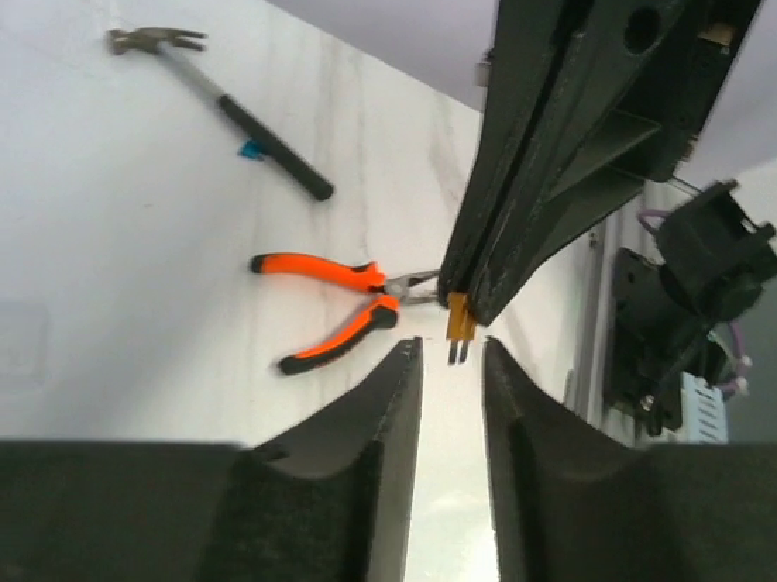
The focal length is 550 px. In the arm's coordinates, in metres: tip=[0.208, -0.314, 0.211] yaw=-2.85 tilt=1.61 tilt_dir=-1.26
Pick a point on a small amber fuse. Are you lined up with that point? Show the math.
Small amber fuse: at (461, 326)
Where the gripper would land if it went straight down: (290, 555)
Error right in the picture ~ 0.007 m
Error up in the picture ~ 0.004 m
Picture right, in the arm's axes = (cos(yaw), sin(yaw)) = (cos(-2.85), sin(-2.85)) = (-0.958, -0.287)
Picture up, in the arm's axes = (-sin(yaw), cos(yaw)) = (0.287, -0.958)
Move = error right * picture right + error up * picture up = 0.007 * (-0.958, -0.287) + 0.004 * (0.287, -0.958) = (-0.006, -0.006) m
Goal = tip + move = (0.208, -0.314) + (-0.006, -0.006) = (0.202, -0.320) m
Distance to move = sqrt((-0.006)**2 + (-0.006)**2) = 0.008 m
Lined up (within 0.02 m)? 0.008 < 0.02, so yes
